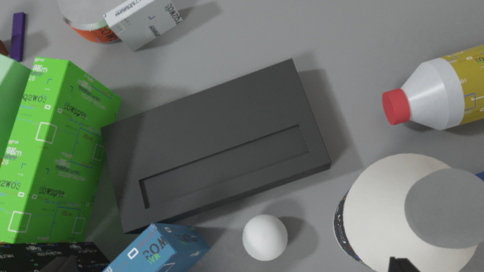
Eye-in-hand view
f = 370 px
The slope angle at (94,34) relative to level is 90 deg.
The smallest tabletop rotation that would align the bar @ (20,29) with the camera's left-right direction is 86 deg.
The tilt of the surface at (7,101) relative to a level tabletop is 90 deg.
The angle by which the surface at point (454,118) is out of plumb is 26 deg.
